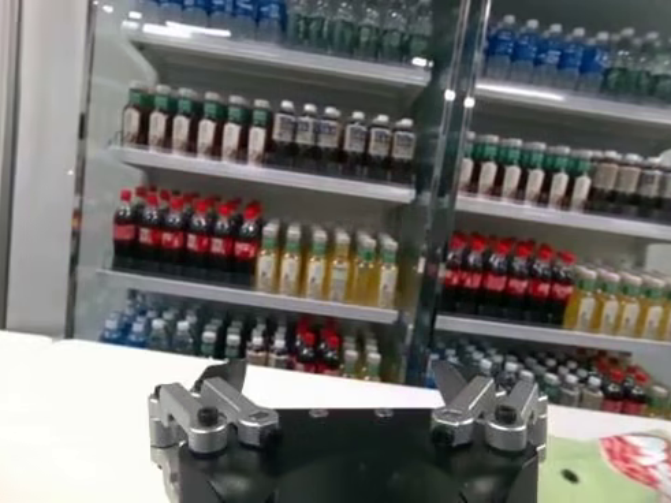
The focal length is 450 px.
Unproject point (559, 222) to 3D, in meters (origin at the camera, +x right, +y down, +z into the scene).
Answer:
(0.671, -0.088, 1.382)

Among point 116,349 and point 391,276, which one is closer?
point 116,349

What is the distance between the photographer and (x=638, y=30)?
1.509 m

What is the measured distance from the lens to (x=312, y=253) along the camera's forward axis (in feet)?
4.414

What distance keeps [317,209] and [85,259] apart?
2.529 feet

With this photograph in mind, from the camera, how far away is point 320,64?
129.7cm

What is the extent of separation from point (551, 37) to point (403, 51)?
0.453 meters

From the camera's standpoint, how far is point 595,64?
4.614 feet

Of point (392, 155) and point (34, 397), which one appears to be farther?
point (392, 155)

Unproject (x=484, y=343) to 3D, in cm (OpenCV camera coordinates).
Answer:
(51.6, 32.0, 158.4)

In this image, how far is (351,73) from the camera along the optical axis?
131.2cm

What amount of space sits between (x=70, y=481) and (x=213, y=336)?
100.3 cm

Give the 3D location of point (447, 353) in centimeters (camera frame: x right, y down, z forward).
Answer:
(36.8, 33.6, 150.2)

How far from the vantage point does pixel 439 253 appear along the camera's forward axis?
1.254 metres

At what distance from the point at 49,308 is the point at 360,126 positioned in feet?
5.123

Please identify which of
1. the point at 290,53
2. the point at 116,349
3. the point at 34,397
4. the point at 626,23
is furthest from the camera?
the point at 626,23

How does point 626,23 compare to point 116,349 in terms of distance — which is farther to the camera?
point 626,23

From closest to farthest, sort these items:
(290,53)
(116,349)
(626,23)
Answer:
1. (116,349)
2. (290,53)
3. (626,23)

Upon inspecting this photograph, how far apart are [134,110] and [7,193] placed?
3.158 ft

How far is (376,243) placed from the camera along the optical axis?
1.430 metres

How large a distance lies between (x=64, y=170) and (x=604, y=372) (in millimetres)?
2168

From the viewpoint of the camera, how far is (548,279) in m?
1.405

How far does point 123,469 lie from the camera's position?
37.0 centimetres
